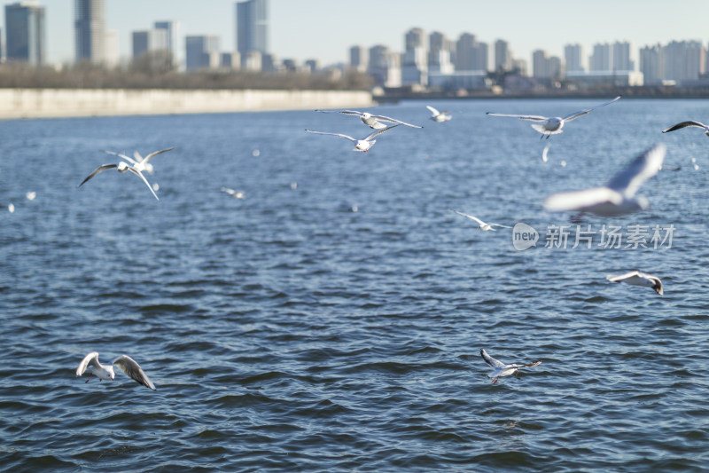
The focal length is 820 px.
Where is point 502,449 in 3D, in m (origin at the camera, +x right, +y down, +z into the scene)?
(2.75, 3.95, 15.26)

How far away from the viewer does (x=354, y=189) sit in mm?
55688

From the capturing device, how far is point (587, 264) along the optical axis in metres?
29.8

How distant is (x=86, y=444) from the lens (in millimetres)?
16000

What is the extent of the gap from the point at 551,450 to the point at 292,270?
16.0 m

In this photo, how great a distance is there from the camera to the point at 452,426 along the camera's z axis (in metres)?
16.2

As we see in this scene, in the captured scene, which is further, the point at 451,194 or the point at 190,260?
the point at 451,194

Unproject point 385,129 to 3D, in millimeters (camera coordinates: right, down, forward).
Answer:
(442, -1549, 11875)

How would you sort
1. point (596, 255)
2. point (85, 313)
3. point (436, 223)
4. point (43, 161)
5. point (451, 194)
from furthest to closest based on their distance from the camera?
point (43, 161)
point (451, 194)
point (436, 223)
point (596, 255)
point (85, 313)

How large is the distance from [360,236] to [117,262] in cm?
1049

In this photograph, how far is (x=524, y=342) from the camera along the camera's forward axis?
20750 millimetres

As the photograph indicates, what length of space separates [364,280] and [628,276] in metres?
14.9

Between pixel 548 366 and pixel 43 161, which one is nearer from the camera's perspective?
pixel 548 366

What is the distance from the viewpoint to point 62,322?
23.8 m

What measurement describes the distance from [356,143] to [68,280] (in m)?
19.0

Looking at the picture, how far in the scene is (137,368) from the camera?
13406mm

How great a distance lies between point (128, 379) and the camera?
19625 mm

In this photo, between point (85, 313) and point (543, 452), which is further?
point (85, 313)

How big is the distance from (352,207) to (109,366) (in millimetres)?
31701

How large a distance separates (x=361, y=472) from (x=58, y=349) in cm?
1047

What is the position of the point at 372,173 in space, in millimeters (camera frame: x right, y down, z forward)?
(1498, -5189, 67812)

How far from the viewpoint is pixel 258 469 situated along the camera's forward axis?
14.8m

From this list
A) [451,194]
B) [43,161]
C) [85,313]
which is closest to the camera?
[85,313]
